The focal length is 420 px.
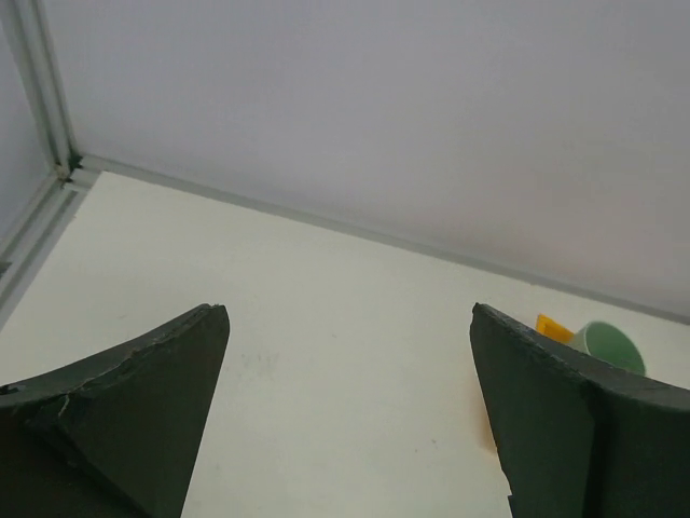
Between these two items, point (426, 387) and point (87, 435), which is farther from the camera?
point (426, 387)

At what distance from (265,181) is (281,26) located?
0.22 m

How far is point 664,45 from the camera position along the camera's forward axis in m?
0.44

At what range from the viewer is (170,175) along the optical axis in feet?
2.03

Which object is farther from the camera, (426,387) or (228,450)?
(426,387)

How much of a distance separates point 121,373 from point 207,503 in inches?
15.04

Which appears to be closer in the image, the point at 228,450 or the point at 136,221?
the point at 228,450

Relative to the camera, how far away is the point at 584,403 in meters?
0.08

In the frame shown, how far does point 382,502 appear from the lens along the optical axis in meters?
0.45

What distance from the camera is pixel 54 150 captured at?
22.54 inches

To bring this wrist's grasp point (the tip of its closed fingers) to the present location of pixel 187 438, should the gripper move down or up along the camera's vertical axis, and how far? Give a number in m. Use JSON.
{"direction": "down", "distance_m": 0.030}

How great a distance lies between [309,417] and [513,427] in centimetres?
39.6

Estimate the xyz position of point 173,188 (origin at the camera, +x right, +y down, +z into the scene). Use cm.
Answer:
(-24.9, -10.8, 60.7)

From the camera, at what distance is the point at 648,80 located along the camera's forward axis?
472mm

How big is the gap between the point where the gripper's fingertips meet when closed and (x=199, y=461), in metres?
0.35

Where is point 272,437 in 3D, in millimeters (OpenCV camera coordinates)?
(-78, 185, 448)

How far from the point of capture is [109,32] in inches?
18.35

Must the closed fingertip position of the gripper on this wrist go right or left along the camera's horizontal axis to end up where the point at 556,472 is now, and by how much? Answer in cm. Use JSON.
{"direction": "right", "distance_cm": 4.4}

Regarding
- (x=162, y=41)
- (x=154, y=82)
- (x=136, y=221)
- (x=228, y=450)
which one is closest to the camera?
(x=228, y=450)

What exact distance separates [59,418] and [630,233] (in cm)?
77.3

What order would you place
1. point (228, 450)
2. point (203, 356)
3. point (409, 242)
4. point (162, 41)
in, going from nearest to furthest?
point (203, 356) → point (228, 450) → point (162, 41) → point (409, 242)

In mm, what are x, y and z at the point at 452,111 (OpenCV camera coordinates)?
(131, -185, 516)

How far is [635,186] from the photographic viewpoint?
587 millimetres

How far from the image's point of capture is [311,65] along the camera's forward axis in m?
0.48

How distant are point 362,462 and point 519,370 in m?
0.41

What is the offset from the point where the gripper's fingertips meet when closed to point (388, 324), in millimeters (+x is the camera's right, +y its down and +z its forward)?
(59, 66, 432)

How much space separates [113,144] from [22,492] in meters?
0.62
